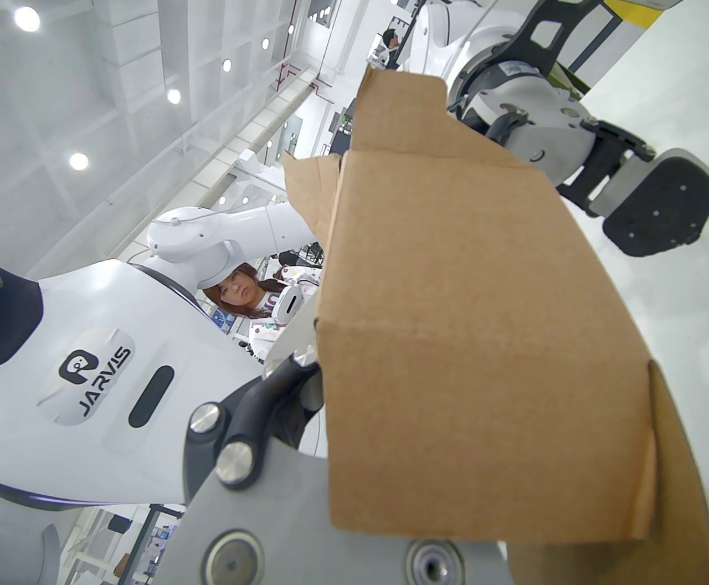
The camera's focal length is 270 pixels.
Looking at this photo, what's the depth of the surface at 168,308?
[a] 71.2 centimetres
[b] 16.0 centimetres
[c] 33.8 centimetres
c

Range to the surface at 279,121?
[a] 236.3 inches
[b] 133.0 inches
a

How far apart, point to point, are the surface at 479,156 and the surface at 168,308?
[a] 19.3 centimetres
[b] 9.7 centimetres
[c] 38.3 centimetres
c

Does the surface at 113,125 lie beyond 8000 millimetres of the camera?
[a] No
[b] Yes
a

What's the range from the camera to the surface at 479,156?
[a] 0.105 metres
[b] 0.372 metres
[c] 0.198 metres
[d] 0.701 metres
a

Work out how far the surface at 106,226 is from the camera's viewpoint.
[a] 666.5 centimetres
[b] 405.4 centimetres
b

